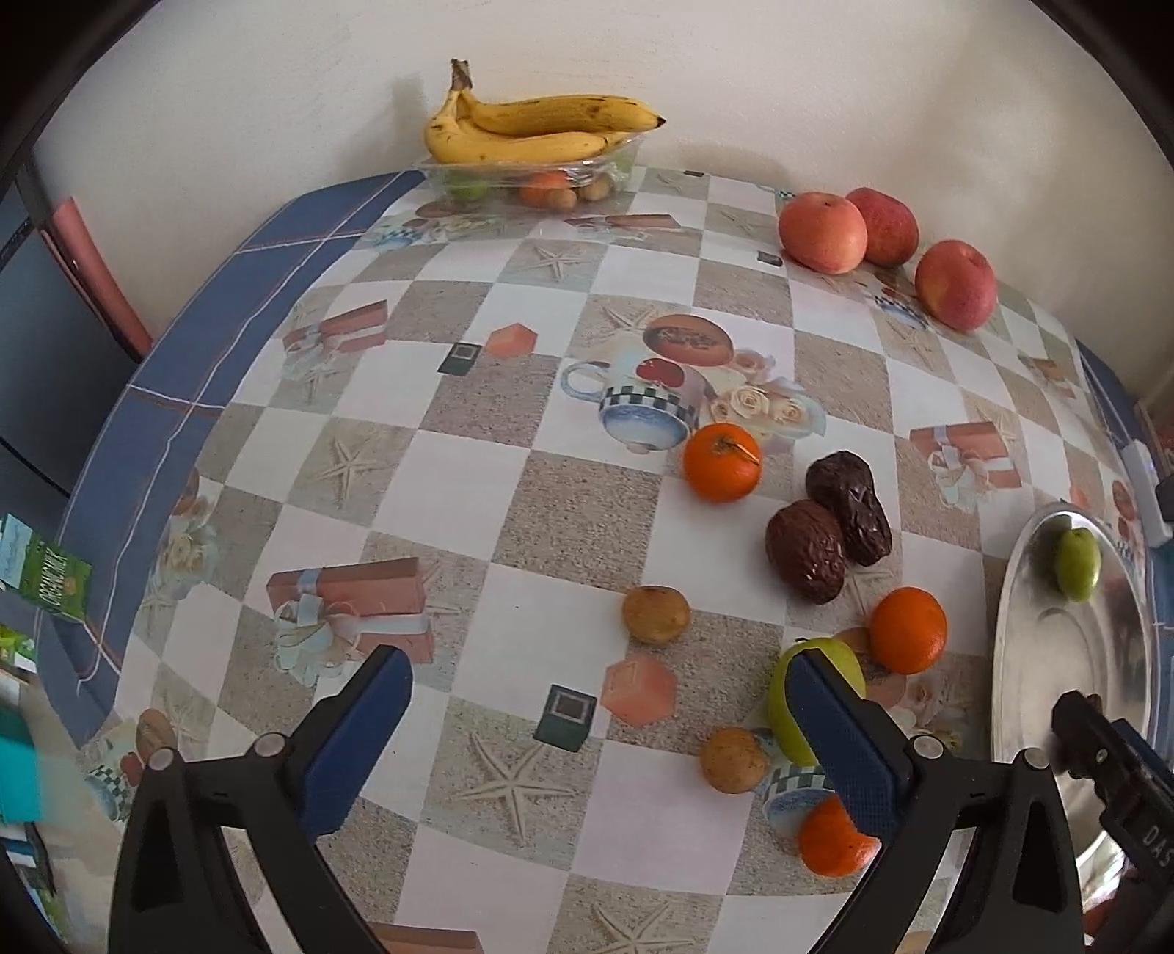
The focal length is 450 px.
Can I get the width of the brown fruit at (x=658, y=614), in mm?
~27 millimetres
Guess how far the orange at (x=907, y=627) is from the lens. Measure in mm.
~151 millimetres
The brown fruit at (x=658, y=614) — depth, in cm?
~16.7 centimetres
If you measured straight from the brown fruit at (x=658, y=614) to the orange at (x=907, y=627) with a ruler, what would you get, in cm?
~10.8 centimetres
